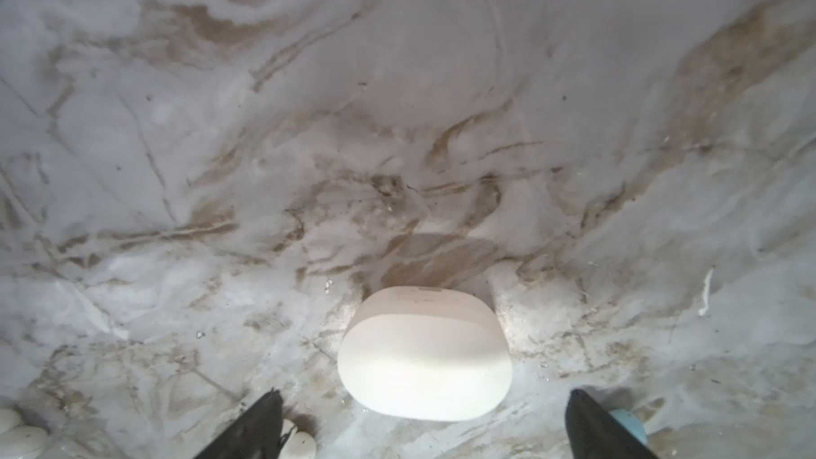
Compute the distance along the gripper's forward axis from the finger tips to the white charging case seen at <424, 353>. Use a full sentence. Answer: The forward distance from the fingertips along the gripper's pointing direction to the white charging case seen at <424, 353> is 0.4 inches.
